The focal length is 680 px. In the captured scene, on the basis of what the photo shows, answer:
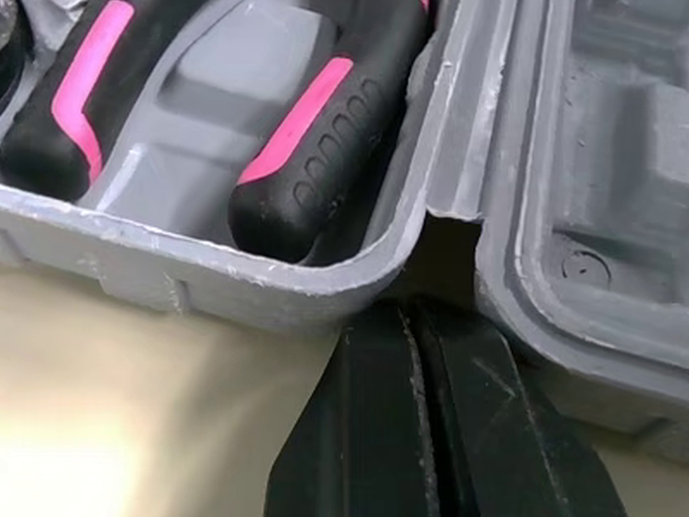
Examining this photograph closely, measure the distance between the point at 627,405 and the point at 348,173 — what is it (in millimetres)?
45

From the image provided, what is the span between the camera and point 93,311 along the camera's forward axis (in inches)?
3.97

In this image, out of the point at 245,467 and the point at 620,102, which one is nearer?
the point at 245,467

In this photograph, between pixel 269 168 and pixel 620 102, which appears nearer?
pixel 269 168

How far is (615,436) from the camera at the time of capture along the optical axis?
95 millimetres

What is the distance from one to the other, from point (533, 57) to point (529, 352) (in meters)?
0.048

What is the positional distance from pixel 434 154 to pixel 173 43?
55 mm

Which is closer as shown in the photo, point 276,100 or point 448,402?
point 448,402

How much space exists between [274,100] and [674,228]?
6.7 centimetres

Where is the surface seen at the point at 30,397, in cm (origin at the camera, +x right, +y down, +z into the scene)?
(-4.4, 1.9, 9.4)

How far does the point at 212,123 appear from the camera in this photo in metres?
0.111

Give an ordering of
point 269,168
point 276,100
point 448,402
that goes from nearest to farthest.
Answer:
point 448,402 → point 269,168 → point 276,100

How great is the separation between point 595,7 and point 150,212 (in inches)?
3.81

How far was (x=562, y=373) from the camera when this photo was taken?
0.250ft

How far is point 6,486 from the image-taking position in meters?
0.088

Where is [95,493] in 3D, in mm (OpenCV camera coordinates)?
(-33, 31, 88)

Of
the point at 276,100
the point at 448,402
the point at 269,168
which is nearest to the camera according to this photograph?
the point at 448,402

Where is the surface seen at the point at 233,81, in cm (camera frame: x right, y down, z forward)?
(-1.9, -3.0, 11.4)

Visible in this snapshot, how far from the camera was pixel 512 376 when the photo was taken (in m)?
0.072

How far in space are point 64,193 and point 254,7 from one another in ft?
0.170

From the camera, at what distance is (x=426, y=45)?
0.107 m

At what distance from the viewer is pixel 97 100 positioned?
0.096m

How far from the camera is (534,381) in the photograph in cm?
8.1
